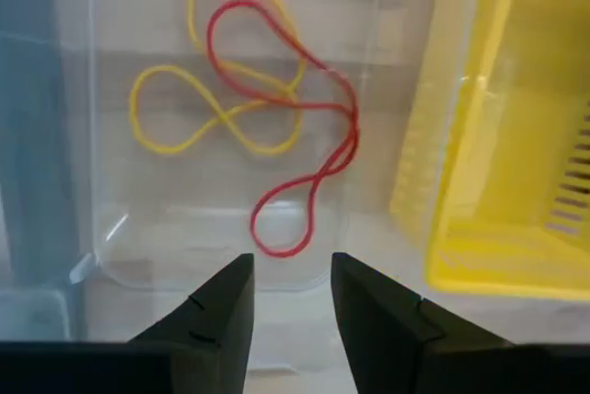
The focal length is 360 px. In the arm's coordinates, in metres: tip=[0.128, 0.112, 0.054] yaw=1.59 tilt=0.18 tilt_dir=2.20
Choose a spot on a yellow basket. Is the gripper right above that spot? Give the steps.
Yellow basket: at (505, 204)
Where the gripper would land: (264, 211)
Gap right in the picture ≈ 0.129 m
Gap up in the picture ≈ -0.002 m
Picture right, in the arm's axes = (cos(yaw), sin(yaw)) = (cos(1.59), sin(1.59)) = (-0.019, 1.000)
Picture up, in the arm's axes = (-sin(yaw), cos(yaw)) = (-1.000, -0.019)
Move = gap right × picture right + gap up × picture up = 0.129 × (-0.019, 1.000) + (-0.002) × (-1.000, -0.019) = (0.000, 0.129) m
Goal = tip + move = (0.128, 0.112) + (0.000, 0.129) = (0.128, 0.241) m
Length of the move = √(0.000² + 0.129²) = 0.129 m
Lined up (within 0.02 m)? 0.129 ≥ 0.02, so no
